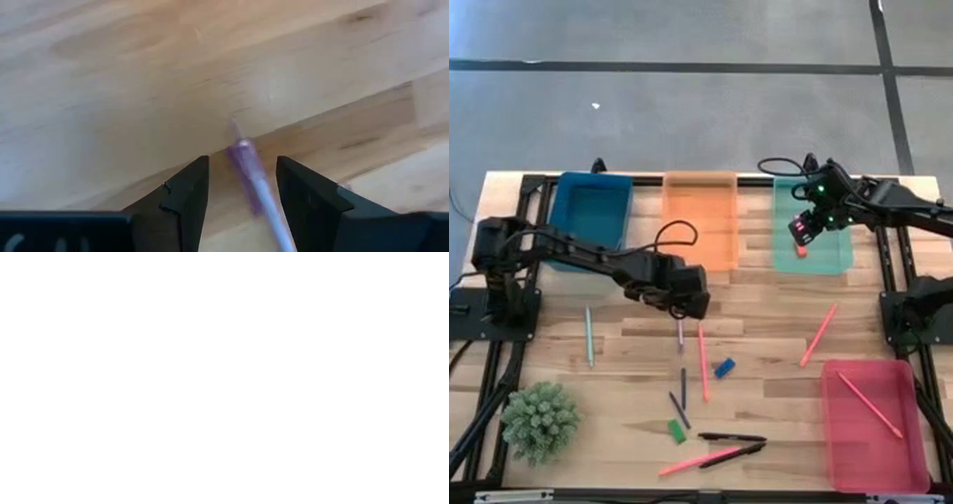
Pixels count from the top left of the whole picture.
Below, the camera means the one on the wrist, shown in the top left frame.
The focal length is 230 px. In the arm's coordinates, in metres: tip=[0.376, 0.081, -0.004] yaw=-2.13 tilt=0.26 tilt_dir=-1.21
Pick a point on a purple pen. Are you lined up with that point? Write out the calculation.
Purple pen: pixel (254, 183)
Spot straight below the gripper: (241, 161)
Gap right in the picture ≈ 0.007 m
Gap up in the picture ≈ -0.013 m
Picture right, in the arm's axes = (cos(yaw), sin(yaw)) = (cos(-2.13), sin(-2.13)) = (-0.531, -0.848)
Picture up, in the arm's axes = (-sin(yaw), cos(yaw)) = (0.848, -0.531)
Move = gap right × picture right + gap up × picture up = 0.007 × (-0.531, -0.848) + (-0.013) × (0.848, -0.531) = (-0.015, 0.001) m
New position = tip + move = (0.376, 0.081) + (-0.015, 0.001) = (0.361, 0.082) m
Distance to move = √((-0.015)² + 0.001²) = 0.015 m
Lined up (within 0.02 m)? 0.015 < 0.02, so yes
